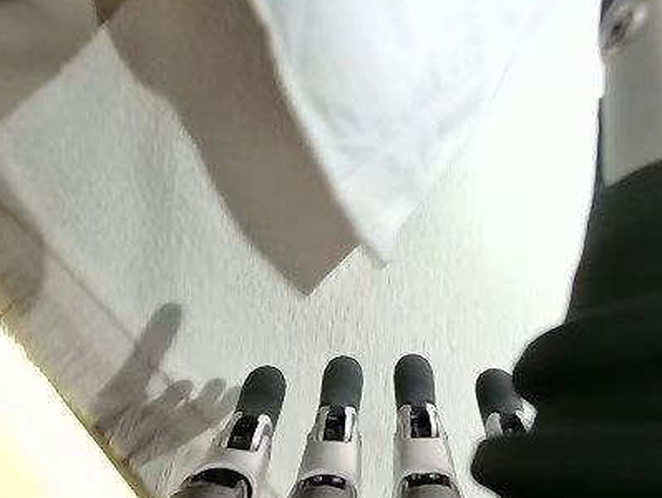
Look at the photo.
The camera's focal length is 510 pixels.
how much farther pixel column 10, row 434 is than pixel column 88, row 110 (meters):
0.131
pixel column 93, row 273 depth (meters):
0.362
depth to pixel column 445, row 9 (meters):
0.376
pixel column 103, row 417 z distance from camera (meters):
0.367
